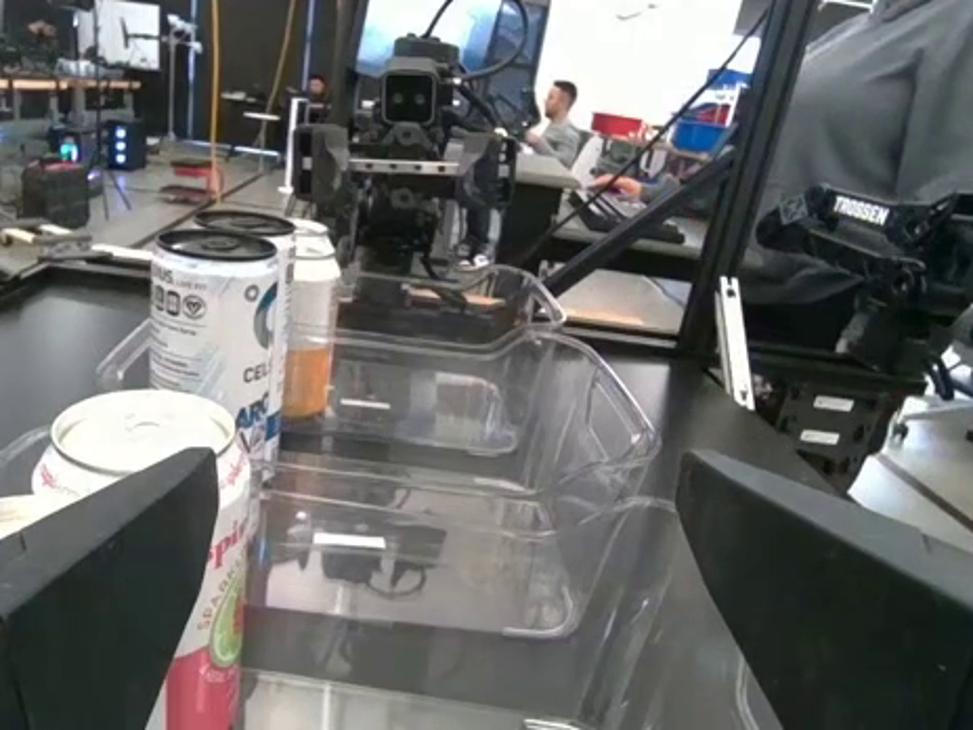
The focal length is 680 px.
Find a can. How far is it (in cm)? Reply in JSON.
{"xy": [214, 267], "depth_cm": 28.7}
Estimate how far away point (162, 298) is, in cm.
29.2
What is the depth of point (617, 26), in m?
3.193
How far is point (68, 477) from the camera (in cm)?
20.0
